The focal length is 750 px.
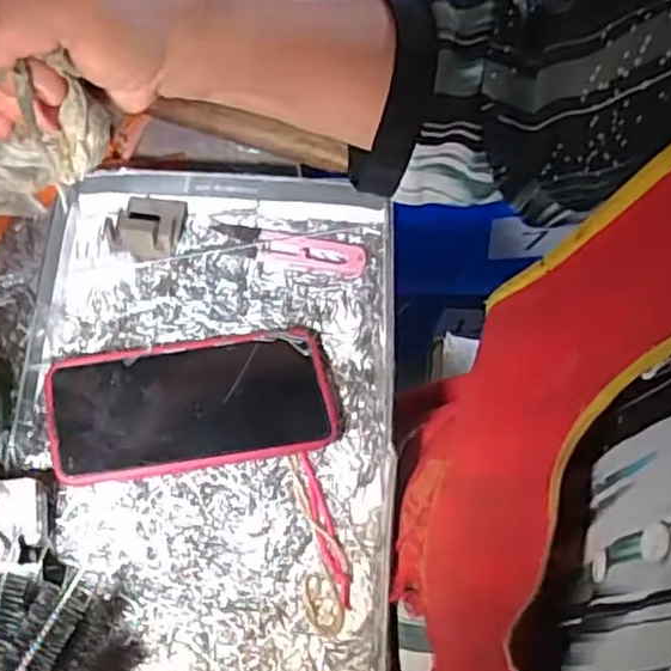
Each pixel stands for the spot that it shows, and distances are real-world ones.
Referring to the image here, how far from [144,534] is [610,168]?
0.287 metres

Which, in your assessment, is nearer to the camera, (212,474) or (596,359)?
(596,359)

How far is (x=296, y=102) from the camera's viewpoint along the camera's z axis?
36.0cm

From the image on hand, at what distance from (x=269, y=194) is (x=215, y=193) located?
3.5cm

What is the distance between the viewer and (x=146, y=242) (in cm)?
46.8

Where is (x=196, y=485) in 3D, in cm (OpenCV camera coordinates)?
(-8.1, 8.6, 41.4)

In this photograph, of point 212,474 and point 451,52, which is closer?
point 451,52

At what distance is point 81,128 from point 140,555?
224 mm

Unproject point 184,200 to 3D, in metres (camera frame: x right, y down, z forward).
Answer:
(-0.102, -0.088, 0.490)

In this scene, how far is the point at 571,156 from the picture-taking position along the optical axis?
0.365m

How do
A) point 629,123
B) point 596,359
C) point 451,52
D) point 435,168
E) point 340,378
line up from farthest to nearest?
point 340,378 → point 435,168 → point 451,52 → point 629,123 → point 596,359

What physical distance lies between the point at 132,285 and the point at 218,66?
18.4 cm

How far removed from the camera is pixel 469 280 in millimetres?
995

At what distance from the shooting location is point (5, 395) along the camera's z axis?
16.79 inches

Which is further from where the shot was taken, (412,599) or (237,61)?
(412,599)

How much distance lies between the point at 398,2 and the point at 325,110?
0.190 ft

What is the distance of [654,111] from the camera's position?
0.311 meters

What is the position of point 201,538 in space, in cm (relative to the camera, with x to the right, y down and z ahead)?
(-7.6, 11.5, 40.5)

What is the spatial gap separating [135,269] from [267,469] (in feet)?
0.506

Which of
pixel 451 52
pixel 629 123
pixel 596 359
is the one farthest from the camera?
pixel 451 52

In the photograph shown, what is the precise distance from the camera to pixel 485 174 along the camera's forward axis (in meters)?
0.409

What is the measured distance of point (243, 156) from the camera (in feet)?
1.711

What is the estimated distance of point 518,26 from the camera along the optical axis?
37.8 cm
